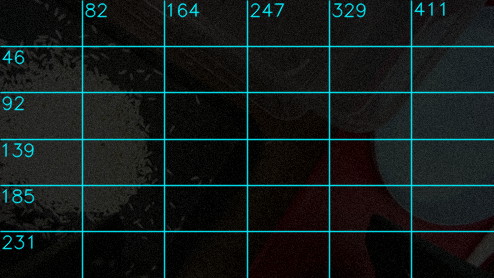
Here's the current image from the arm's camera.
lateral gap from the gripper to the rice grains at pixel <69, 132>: 13 cm to the left
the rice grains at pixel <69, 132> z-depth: 18 cm
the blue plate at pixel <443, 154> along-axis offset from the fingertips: 13 cm
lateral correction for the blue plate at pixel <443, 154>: right
